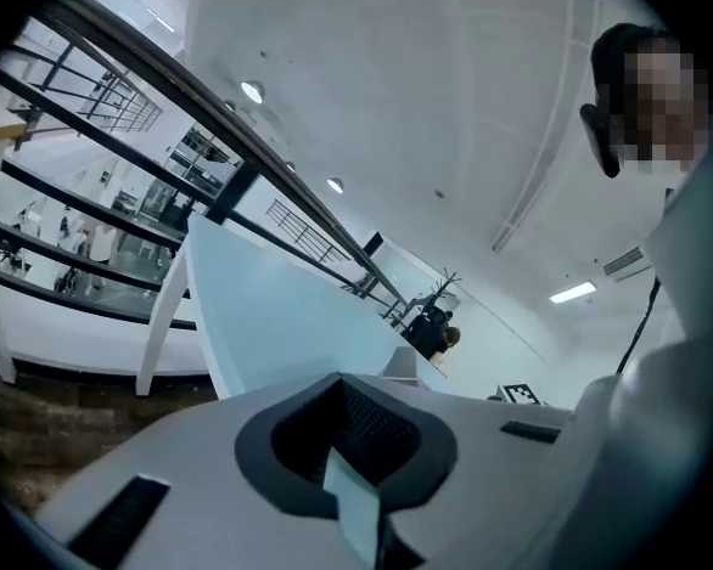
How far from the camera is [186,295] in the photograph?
528 millimetres

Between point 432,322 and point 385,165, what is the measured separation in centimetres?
370.4

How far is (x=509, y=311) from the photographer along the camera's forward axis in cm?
366.3

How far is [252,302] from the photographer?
0.28 metres

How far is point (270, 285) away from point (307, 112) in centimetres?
519.1

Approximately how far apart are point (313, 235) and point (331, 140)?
291.2 centimetres

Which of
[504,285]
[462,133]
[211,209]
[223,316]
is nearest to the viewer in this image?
[223,316]

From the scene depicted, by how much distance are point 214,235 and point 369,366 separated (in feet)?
1.59

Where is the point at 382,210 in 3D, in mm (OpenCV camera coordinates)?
(804, -2230, 5265)

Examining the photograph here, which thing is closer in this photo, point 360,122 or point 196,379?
point 196,379

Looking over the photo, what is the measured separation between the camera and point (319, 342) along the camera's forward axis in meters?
0.35

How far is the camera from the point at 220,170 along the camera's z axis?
4981mm

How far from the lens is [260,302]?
0.31 meters

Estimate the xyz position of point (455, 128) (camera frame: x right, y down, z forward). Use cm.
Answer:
(155.6, -237.1, 209.6)

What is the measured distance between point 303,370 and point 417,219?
5.16m

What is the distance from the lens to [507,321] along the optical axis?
11.909ft

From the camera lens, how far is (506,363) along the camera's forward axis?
11.822 ft

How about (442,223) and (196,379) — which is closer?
(196,379)

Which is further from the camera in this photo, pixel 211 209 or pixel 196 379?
pixel 196 379

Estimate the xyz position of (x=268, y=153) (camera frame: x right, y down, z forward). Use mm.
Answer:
(-257, -391, 435)

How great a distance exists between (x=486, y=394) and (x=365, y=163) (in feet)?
21.21

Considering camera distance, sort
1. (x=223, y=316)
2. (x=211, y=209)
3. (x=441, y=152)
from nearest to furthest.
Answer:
(x=223, y=316) < (x=211, y=209) < (x=441, y=152)

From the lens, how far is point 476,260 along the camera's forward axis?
4194 mm
